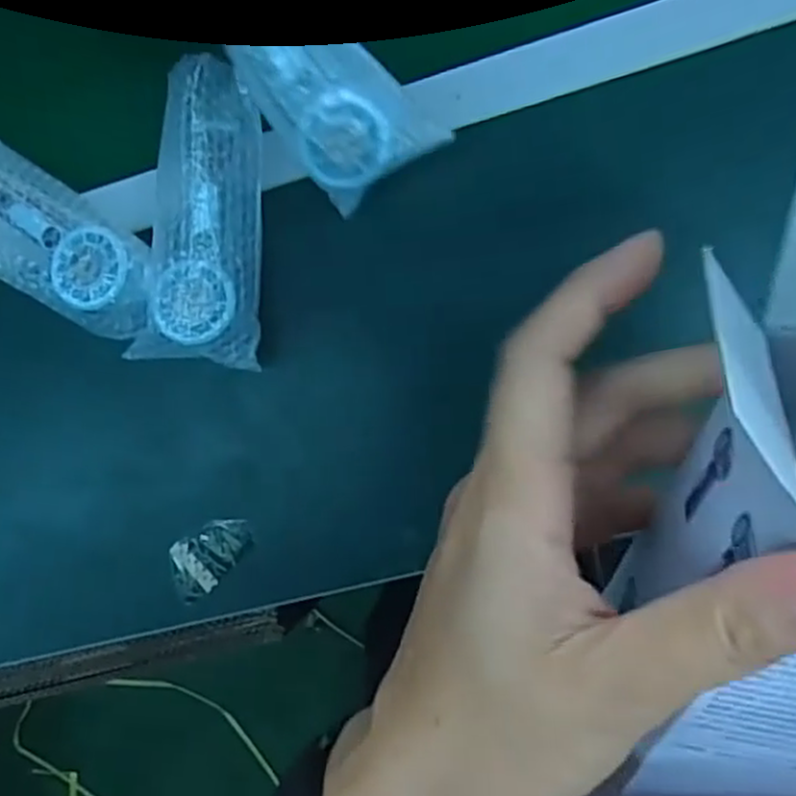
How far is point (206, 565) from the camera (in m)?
0.57
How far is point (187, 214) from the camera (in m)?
0.47
